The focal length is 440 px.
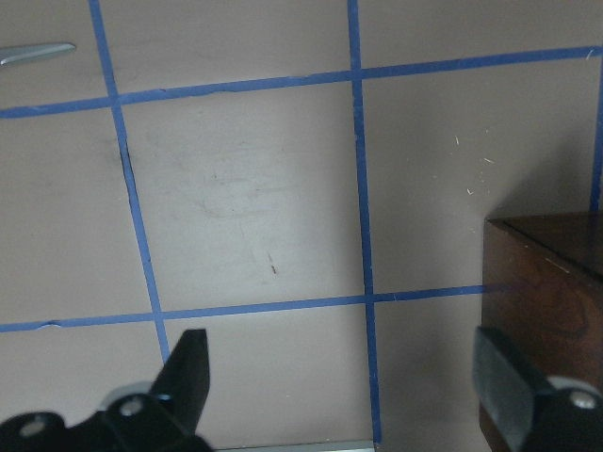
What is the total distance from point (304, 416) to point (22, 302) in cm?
34.5

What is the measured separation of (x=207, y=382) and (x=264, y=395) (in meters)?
0.40

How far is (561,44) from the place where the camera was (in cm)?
41.8

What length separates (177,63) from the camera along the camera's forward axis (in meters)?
0.43

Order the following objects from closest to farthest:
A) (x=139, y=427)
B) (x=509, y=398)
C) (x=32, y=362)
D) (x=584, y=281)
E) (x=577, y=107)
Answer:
(x=139, y=427)
(x=509, y=398)
(x=584, y=281)
(x=577, y=107)
(x=32, y=362)

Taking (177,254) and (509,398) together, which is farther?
(177,254)

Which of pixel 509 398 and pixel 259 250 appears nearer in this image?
pixel 509 398

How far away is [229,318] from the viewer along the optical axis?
1.588ft

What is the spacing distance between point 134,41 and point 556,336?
46.5 cm

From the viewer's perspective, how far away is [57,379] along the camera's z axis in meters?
0.50

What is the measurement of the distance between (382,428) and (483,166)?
1.050 ft

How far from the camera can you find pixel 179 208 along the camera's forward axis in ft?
1.51

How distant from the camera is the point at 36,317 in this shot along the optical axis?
1.604ft

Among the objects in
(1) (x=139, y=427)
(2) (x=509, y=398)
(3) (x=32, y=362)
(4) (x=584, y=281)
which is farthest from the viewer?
(3) (x=32, y=362)

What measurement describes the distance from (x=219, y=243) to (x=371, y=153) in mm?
186

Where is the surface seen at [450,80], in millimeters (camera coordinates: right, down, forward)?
(142, -142, 427)

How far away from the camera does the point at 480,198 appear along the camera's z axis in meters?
0.45

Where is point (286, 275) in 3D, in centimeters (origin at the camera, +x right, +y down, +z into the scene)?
(-2.0, 5.5, 47.1)

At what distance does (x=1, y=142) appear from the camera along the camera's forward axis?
0.45 metres

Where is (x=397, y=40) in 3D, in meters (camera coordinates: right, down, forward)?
(0.089, -0.178, 0.422)

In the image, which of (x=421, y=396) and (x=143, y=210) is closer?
(x=143, y=210)

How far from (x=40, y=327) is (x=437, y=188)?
1.522 ft

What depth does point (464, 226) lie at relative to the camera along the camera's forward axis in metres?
0.46
